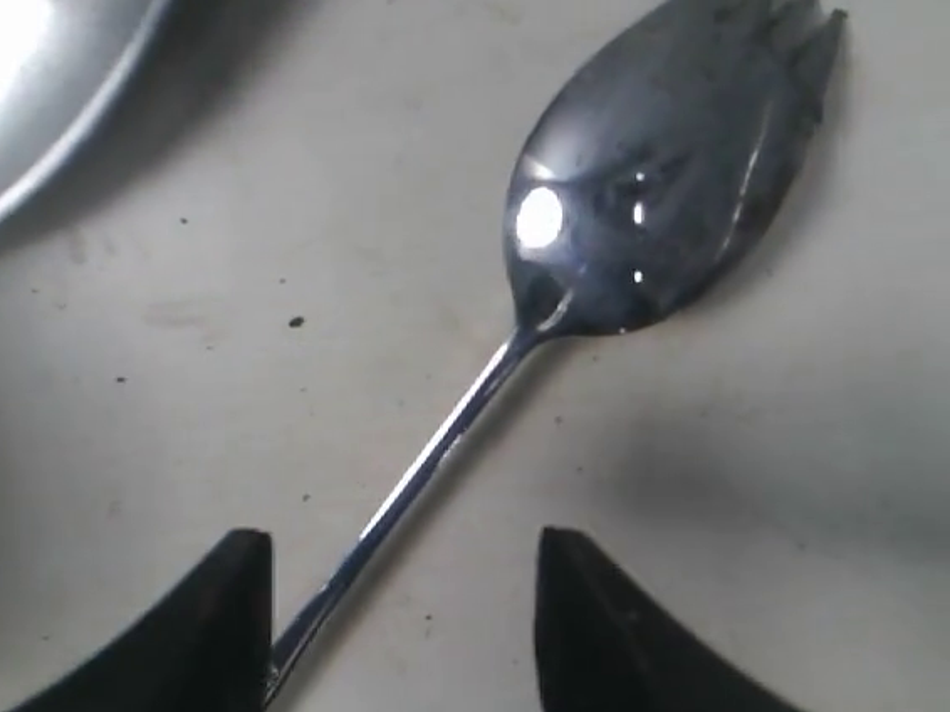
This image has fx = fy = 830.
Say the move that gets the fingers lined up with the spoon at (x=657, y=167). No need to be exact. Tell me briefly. Shift it 2 inches right and 2 inches up.
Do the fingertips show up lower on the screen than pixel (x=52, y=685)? No.
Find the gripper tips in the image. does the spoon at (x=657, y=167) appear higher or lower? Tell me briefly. In the image, the spoon at (x=657, y=167) appears higher than the gripper tips.
